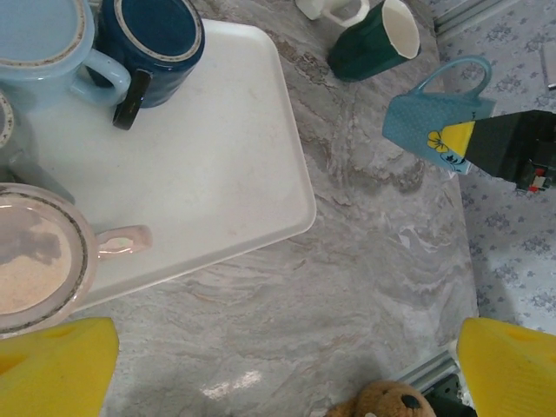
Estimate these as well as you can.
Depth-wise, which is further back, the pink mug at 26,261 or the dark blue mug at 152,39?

It would be the dark blue mug.

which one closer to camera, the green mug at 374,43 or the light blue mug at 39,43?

The light blue mug, I think.

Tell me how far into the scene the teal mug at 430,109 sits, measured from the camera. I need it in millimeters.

364 millimeters.

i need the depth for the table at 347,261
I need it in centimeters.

That's 49.6 centimeters.

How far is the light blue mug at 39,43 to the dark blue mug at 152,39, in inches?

I'd say 3.1 inches.

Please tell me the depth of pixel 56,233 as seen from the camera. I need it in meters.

Approximately 0.189 meters.

